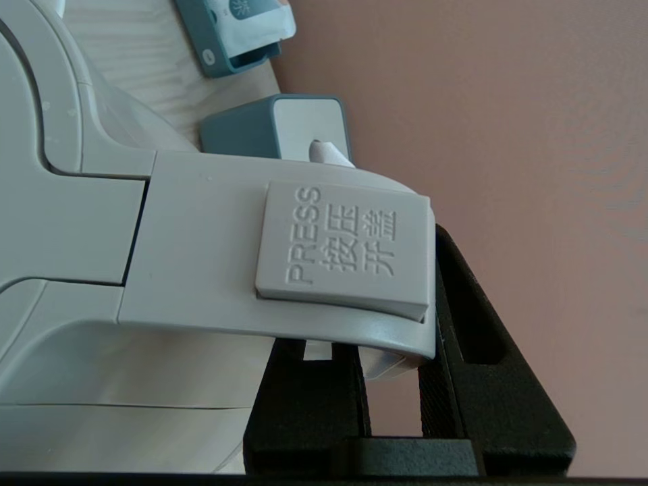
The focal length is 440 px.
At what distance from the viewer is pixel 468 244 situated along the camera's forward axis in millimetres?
502

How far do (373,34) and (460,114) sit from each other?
0.376 feet

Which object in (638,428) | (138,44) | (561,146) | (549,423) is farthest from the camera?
(638,428)

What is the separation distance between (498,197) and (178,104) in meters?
0.326

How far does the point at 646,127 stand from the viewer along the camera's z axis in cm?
35.8

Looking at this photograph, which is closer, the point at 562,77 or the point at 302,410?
the point at 302,410

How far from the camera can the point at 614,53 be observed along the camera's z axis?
1.117 feet

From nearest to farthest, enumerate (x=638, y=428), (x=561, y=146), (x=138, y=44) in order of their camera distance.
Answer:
(x=138, y=44) < (x=561, y=146) < (x=638, y=428)

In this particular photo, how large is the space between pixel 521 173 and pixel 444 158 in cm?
7.9

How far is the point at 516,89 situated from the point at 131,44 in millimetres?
327

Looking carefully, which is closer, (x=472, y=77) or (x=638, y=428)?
(x=472, y=77)

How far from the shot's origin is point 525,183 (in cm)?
43.3

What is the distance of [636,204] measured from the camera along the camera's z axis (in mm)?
395

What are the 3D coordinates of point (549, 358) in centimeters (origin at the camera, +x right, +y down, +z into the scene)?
(28.8, 14.8, 53.8)

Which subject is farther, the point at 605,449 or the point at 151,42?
the point at 605,449

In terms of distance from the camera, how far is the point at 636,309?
17.72 inches

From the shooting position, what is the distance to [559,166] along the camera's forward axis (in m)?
0.409

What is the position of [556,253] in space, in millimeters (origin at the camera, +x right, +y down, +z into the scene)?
(254, 12, 459)

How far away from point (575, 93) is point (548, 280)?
0.688 ft

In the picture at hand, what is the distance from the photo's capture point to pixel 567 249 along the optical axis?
450 millimetres

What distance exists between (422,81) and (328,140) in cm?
11.7

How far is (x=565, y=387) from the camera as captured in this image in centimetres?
55.0

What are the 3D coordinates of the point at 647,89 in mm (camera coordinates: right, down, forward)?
(268, -127, 343)
